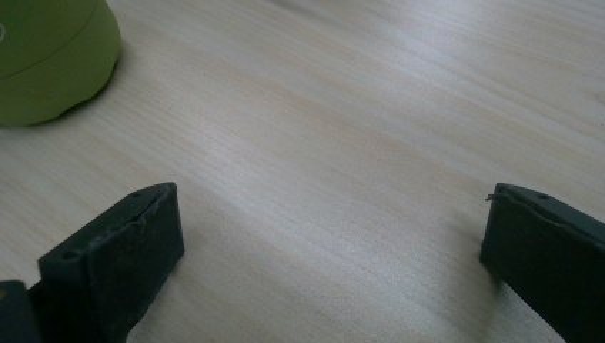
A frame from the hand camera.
Is the spot at [184, 137] further back in the scene than the spot at [505, 193]?
Yes.
Find out if the green bottle at [49, 57] is farther than 0.2 m from the camera
No.
How far does the camera sit from the spot at [507, 303] (m)? Digits only.
0.092
Guess how far the spot at [314, 93] is from the lens. I need it in m. Digits only.
0.126
